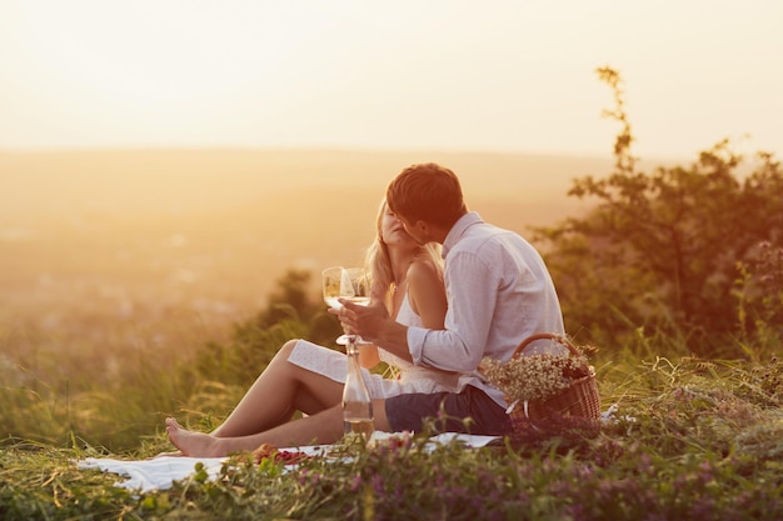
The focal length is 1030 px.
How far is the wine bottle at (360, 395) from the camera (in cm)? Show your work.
Endpoints: (352, 335), (359, 436)
Physical span: about 37.1 cm
Apparent span = sqrt((359 - 352)^2 + (436 - 335)^2) = 101 px
Depth = focal length * physical span / apparent span = 1030 * 37.1 / 101 = 378.3 cm
